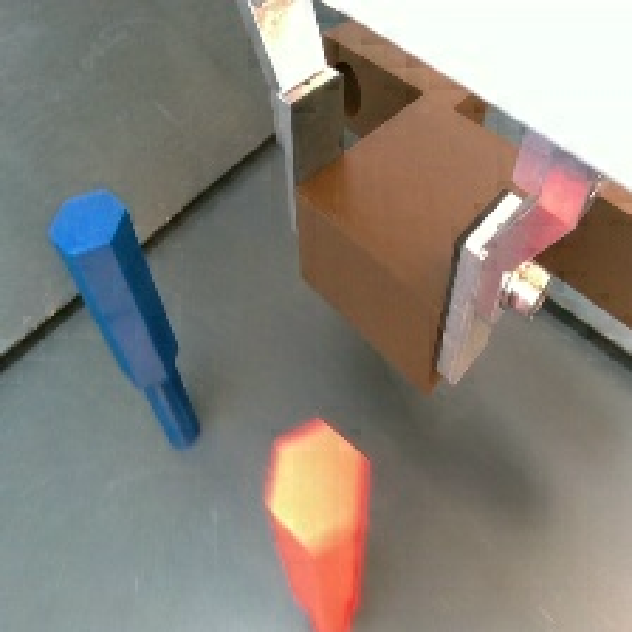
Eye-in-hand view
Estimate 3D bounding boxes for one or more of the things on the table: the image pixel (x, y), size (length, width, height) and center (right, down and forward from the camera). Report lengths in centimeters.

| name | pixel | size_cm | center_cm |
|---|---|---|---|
| blue hexagonal peg | [97, 238] | [2.2, 1.9, 10.0] | [-6.6, 1.6, 17.9] |

